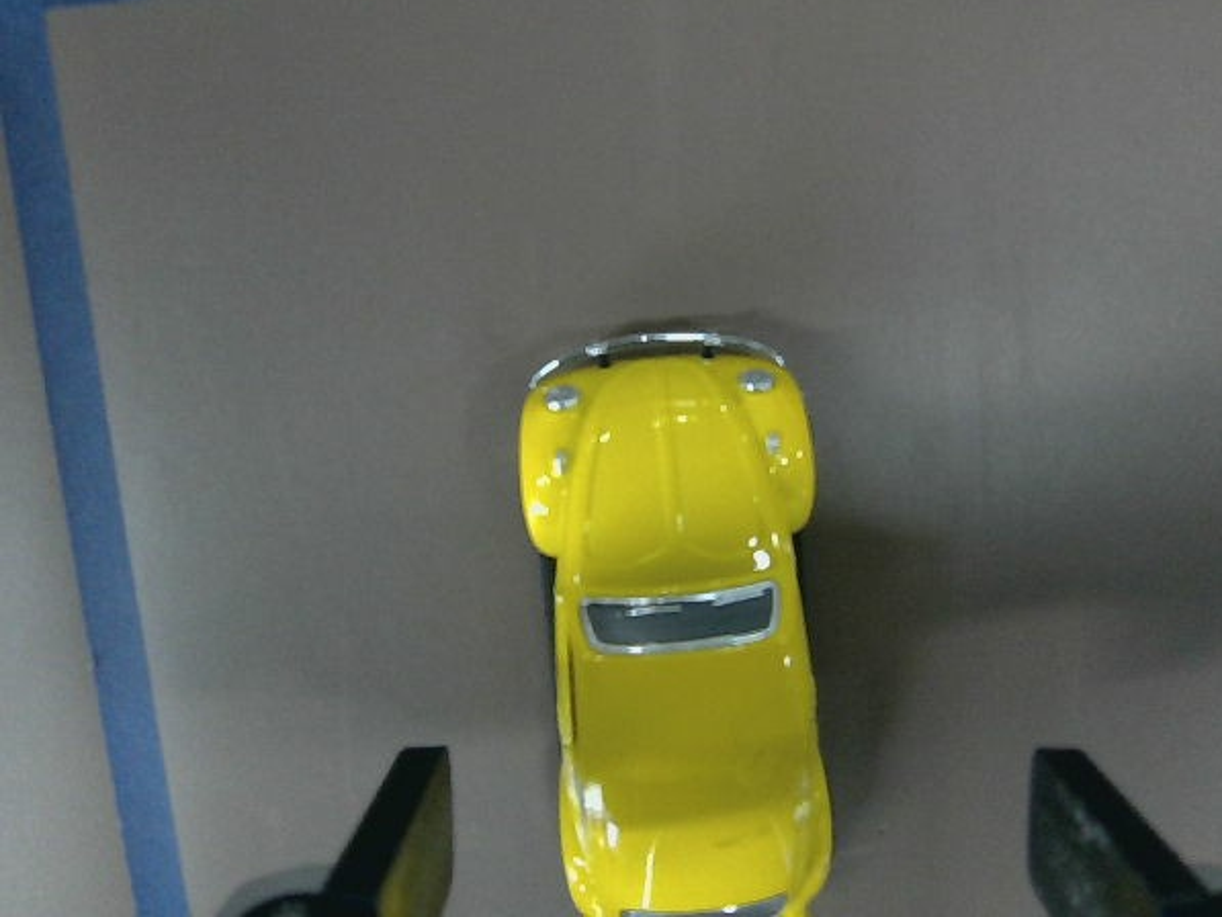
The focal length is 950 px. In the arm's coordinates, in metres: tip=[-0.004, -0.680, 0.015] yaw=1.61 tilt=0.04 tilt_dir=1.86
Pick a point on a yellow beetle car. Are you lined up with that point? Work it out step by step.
Yellow beetle car: pixel (666, 451)
Spot straight below the gripper: (734, 769)
Error right in the image ≈ -0.011 m
Error up in the image ≈ 0.056 m
Image right, in the arm's axes = (cos(yaw), sin(yaw)) = (cos(1.61), sin(1.61)) = (-0.039, 0.999)
Image up, in the arm's axes = (-sin(yaw), cos(yaw)) = (-0.999, -0.039)
Move = error right * image right + error up * image up = -0.011 * (-0.039, 0.999) + 0.056 * (-0.999, -0.039) = (-0.056, -0.013) m
Target = tip + move = (-0.004, -0.680) + (-0.056, -0.013) = (-0.060, -0.693) m
Length of the move = sqrt((-0.056)^2 + (-0.013)^2) = 0.057 m
Lined up (within 0.02 m)? 0.057 >= 0.02, so no
